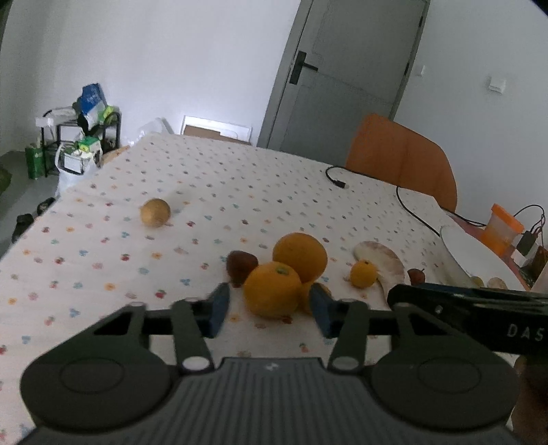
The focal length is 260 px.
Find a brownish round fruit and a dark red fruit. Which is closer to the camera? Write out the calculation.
Brownish round fruit: pixel (154, 212), depth ~ 20.3 cm
Dark red fruit: pixel (240, 265), depth ~ 18.2 cm
Comparison: 18.2 < 20.3
Answer: dark red fruit
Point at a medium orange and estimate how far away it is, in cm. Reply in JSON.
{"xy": [272, 289], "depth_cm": 15.7}
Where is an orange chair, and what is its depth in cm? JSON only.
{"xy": [400, 157], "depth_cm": 75.4}
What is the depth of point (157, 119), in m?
1.36
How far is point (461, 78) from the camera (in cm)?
93.4
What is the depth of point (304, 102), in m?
1.52
